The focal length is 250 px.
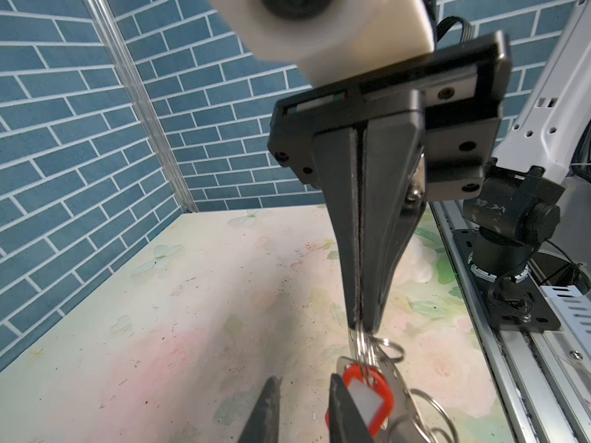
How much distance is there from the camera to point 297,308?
38.0 centimetres

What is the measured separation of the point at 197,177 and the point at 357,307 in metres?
0.76

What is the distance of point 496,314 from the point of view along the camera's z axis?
0.974 ft

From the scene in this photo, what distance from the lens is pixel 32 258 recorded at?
1.537ft

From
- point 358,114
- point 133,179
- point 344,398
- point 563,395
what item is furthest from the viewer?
point 133,179

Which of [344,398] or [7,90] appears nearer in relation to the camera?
[344,398]

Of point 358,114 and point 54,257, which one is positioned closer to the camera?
point 358,114

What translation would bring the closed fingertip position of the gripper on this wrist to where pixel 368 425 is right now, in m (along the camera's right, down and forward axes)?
(0.027, 0.021, 0.003)

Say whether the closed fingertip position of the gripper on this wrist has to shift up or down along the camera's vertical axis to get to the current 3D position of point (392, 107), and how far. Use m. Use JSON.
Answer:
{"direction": "up", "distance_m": 0.096}

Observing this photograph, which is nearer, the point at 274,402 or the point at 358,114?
the point at 274,402

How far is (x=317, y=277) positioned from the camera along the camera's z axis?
42.5cm

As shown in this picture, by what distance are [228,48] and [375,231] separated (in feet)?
2.08

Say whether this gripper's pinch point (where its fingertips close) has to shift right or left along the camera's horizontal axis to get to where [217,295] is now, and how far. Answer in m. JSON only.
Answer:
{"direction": "left", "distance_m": 0.142}

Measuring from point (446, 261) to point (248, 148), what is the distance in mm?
533

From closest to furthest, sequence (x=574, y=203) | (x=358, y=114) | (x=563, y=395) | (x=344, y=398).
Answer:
(x=344, y=398) < (x=358, y=114) < (x=563, y=395) < (x=574, y=203)

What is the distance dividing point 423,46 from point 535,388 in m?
0.33

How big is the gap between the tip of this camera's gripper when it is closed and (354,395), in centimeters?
2.7

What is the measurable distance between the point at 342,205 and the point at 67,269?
0.64 m

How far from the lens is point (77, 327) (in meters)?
0.44

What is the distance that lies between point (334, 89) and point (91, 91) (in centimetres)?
71.3

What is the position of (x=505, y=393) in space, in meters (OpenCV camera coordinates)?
(0.215, 0.165, 0.236)

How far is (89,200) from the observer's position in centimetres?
56.7

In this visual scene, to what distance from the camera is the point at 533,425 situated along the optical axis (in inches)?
8.47

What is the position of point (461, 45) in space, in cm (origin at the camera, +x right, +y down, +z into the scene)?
(6.2, -6.0, 9.4)

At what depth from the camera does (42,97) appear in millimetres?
509

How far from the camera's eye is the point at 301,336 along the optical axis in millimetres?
337

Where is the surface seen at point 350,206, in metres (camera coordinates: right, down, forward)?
(0.022, -0.005, 0.101)
